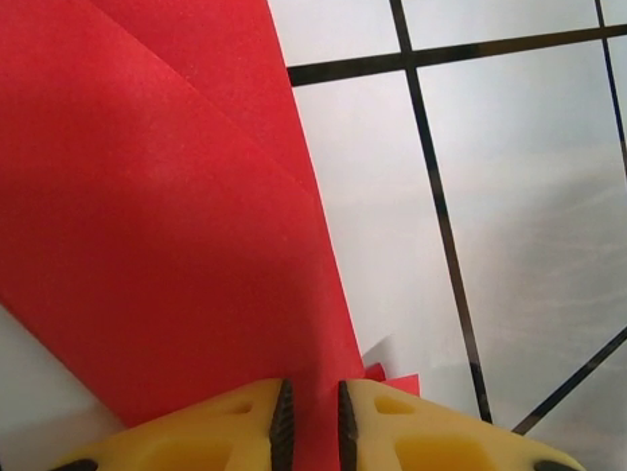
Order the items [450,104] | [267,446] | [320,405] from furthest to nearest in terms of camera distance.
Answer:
[450,104], [320,405], [267,446]

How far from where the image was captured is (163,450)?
7.2cm

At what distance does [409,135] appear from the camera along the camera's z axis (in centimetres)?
12.1

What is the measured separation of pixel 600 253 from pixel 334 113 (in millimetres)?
114

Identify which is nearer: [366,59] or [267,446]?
[267,446]

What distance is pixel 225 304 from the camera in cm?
8.8

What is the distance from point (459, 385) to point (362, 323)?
36mm

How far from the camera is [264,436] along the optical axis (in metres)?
0.071

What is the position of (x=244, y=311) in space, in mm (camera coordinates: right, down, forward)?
(-12, 13, 90)

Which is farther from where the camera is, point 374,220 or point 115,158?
point 374,220

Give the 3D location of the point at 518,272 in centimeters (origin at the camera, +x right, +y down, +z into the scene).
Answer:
(5.6, 1.0, 14.6)

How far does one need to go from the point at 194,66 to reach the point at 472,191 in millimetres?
79

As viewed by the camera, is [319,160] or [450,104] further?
[450,104]

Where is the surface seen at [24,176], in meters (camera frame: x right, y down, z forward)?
(-0.039, -0.008, 0.071)

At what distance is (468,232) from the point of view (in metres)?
0.133

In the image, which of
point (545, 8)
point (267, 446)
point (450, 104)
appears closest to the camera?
point (267, 446)

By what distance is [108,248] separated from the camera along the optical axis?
77 mm

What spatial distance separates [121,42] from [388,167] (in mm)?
61

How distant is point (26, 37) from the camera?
2.74 inches

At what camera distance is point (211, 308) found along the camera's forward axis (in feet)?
0.286

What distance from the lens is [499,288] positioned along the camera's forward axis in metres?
0.140

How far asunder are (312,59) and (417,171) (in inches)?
1.42

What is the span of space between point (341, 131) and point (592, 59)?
0.375 feet
